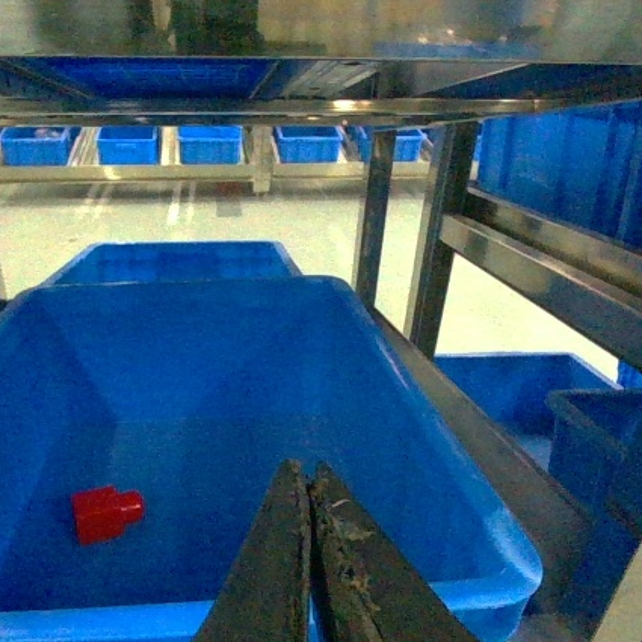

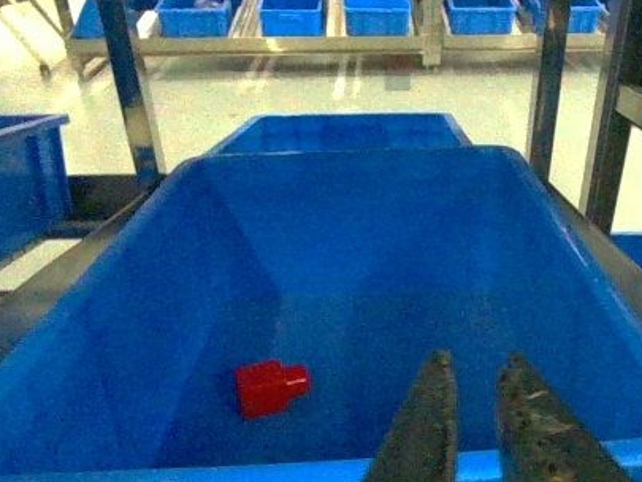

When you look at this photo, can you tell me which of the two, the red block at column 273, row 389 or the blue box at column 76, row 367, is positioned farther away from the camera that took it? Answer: red block
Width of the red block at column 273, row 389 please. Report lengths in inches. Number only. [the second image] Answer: 2.3
